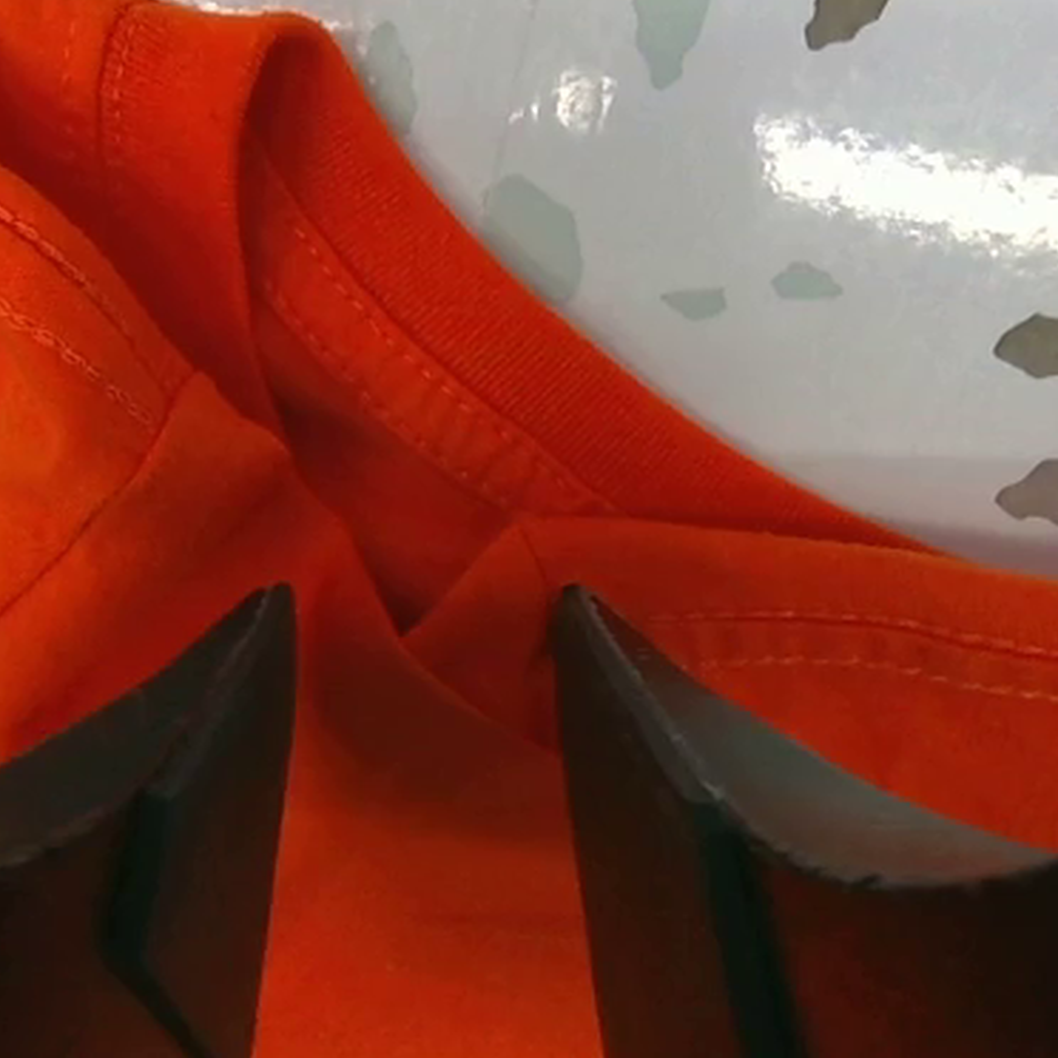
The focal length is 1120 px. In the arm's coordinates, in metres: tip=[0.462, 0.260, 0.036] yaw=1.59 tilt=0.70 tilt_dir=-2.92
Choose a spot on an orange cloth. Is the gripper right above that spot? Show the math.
Orange cloth: pixel (172, 354)
Spot straight below the gripper: (429, 600)
Error right in the image: about -0.028 m
Error up in the image: about 0.035 m
Image right, in the arm's axes = (cos(yaw), sin(yaw)) = (cos(1.59), sin(1.59)) = (-0.019, 1.000)
Image up, in the arm's axes = (-sin(yaw), cos(yaw)) = (-1.000, -0.019)
Move = error right * image right + error up * image up = -0.028 * (-0.019, 1.000) + 0.035 * (-1.000, -0.019) = (-0.034, -0.029) m
Goal = tip + move = (0.462, 0.260) + (-0.034, -0.029) = (0.428, 0.231) m
Distance to move = sqrt((-0.034)^2 + (-0.029)^2) = 0.045 m
Lined up (within 0.02 m)? 0.045 >= 0.02, so no
